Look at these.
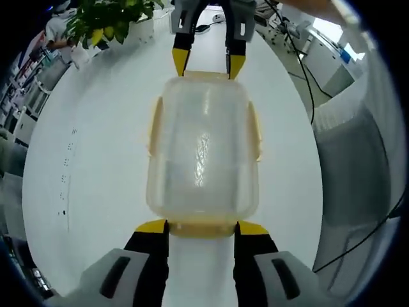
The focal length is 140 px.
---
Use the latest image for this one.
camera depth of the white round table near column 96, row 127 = 23.3 cm
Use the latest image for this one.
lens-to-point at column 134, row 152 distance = 21.6 cm
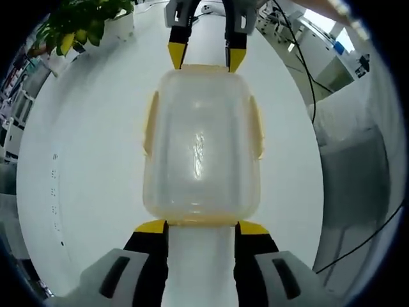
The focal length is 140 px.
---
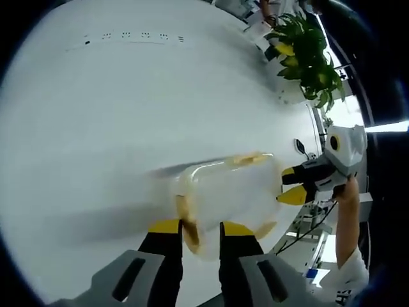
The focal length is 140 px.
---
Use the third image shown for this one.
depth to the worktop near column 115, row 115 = 14.5 cm
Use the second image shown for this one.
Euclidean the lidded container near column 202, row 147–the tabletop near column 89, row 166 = 20.1 cm
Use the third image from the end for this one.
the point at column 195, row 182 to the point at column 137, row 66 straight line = 36.7 cm
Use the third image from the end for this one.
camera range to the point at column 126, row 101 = 25.1 cm
